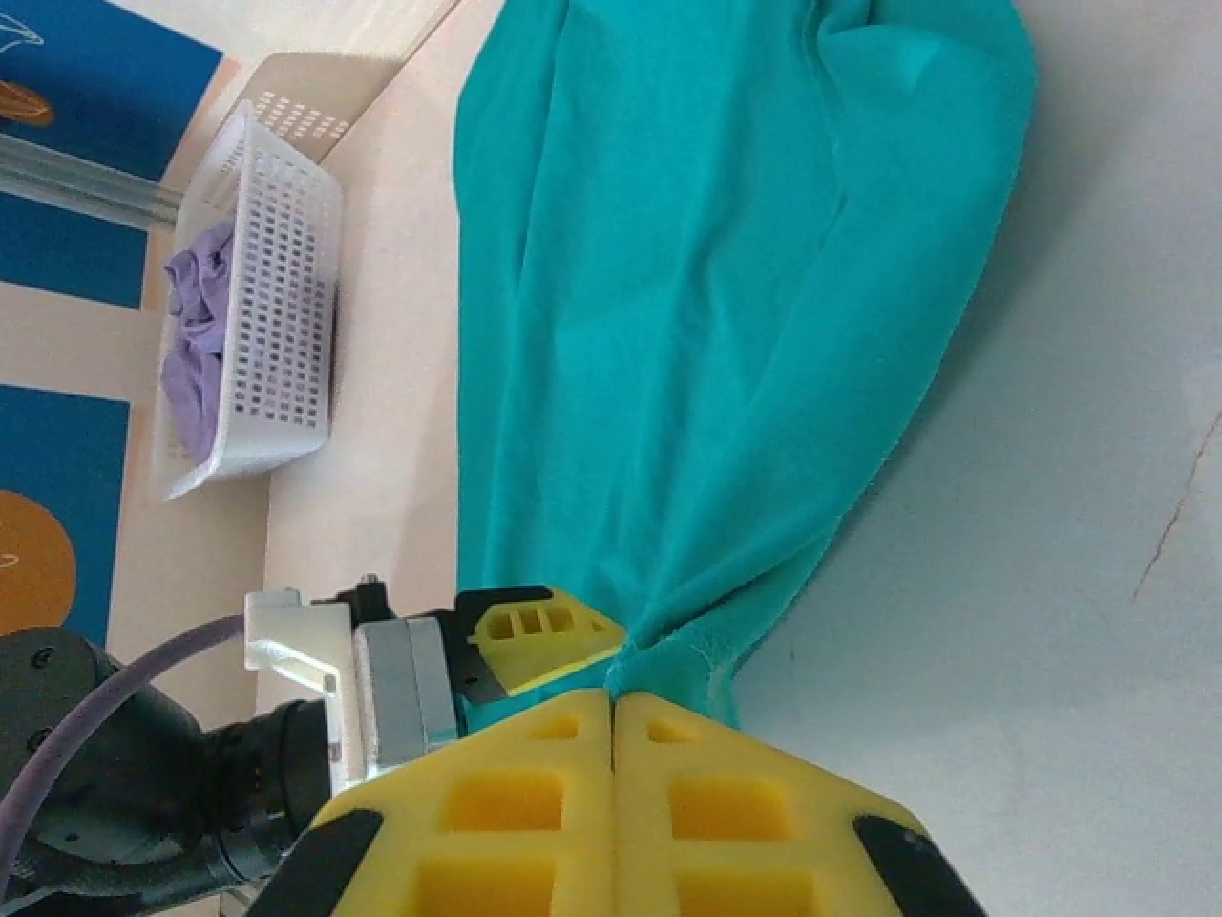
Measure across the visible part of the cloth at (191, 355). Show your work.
Real span ≈ 21.5 cm
Opposite edges: (185, 447), (201, 233)
Apparent span = √((201 - 185)² + (447 - 233)²) = 215 px
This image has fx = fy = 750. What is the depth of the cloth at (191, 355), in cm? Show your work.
Depth = focal length × real span / apparent span = 750 × 21.5 / 215 = 75.0 cm
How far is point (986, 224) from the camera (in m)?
0.24
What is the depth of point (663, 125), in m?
0.39
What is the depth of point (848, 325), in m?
0.25
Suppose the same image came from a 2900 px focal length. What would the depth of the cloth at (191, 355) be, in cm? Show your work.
Depth = focal length × real span / apparent span = 2900 × 21.5 / 215 = 290.0 cm
